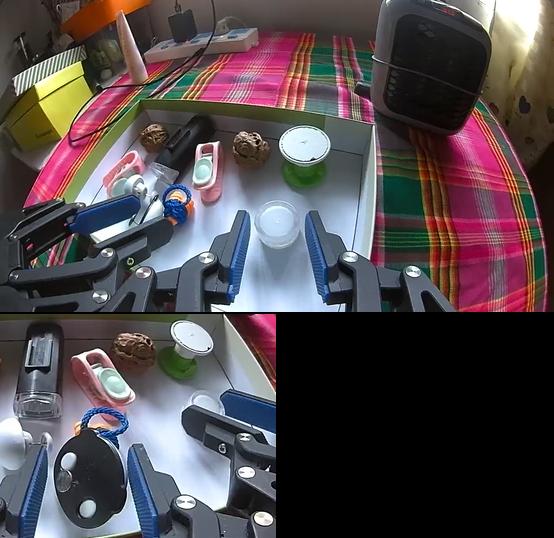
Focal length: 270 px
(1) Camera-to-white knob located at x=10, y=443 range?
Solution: Approx. 11.5 cm.
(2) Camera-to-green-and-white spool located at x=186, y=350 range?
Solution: Approx. 18.1 cm.
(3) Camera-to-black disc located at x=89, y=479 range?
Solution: Approx. 11.2 cm.
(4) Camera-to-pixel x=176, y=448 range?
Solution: Approx. 16.8 cm.
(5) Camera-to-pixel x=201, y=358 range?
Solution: Approx. 22.0 cm.
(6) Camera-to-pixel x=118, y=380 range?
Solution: Approx. 15.2 cm.
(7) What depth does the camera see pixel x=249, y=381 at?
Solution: Approx. 19.5 cm.
